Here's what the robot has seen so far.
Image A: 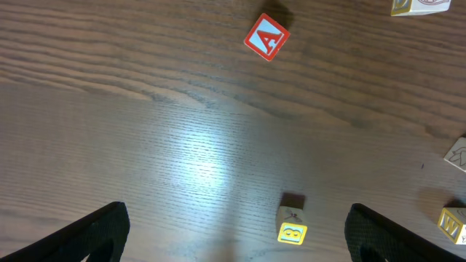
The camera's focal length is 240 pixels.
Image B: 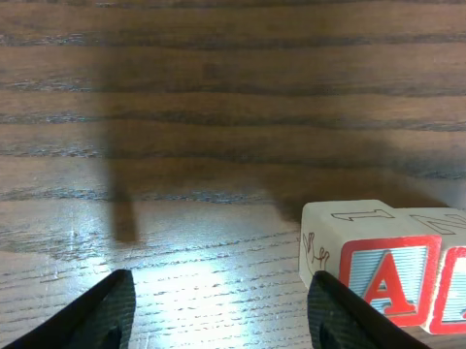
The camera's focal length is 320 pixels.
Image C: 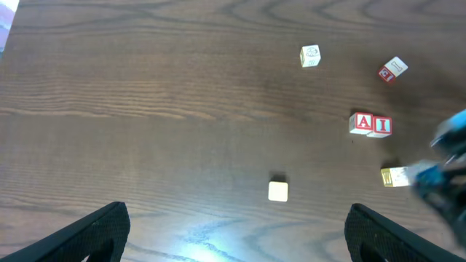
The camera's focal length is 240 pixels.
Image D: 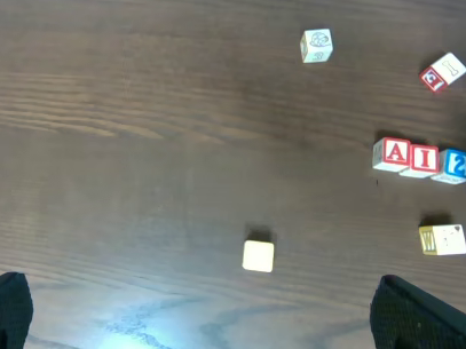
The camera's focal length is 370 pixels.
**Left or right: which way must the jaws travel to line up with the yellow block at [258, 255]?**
right

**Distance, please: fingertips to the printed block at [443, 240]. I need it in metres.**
approximately 0.390 metres

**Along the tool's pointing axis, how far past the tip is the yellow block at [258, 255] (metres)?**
approximately 0.239 metres

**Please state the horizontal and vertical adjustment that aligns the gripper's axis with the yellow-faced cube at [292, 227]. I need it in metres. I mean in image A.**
0.067 metres to the right; 0.147 metres down

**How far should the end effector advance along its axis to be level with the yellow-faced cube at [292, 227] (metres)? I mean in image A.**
approximately 0.125 metres

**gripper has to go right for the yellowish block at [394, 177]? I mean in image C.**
yep

